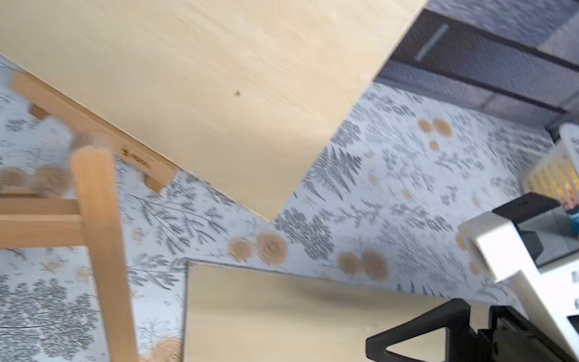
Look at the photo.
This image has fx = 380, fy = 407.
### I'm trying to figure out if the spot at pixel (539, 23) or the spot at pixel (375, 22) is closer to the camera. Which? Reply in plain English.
The spot at pixel (375, 22) is nearer the lens.

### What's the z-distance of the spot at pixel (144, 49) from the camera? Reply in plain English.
Depth: 0.349 m.

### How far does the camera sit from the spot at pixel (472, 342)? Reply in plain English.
I'd estimate 0.299 m.

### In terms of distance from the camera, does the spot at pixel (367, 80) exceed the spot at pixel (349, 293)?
No

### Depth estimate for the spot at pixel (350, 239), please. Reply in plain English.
About 0.527 m from the camera.

